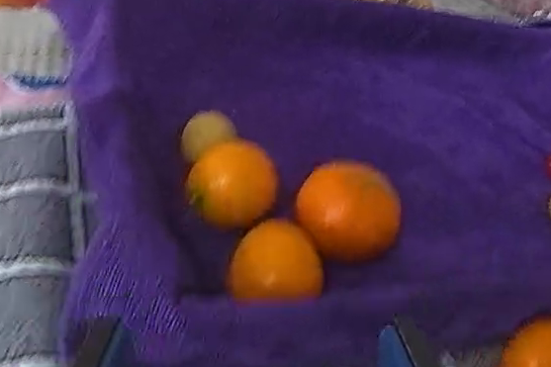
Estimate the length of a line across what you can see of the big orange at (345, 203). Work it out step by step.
True size ≈ 4.1 cm
Endpoints: (317, 167), (382, 252)
Apparent size = √((382 - 317)² + (252 - 167)²) = 107 px
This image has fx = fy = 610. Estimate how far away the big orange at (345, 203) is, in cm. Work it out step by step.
Depth = focal length × true size / apparent size = 610 × 4.1 / 107 = 23.4 cm
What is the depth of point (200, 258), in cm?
21.5
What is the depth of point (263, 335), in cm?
17.6
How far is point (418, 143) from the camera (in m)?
0.309
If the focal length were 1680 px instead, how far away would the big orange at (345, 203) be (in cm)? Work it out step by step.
Depth = focal length × true size / apparent size = 1680 × 4.1 / 107 = 64.4 cm
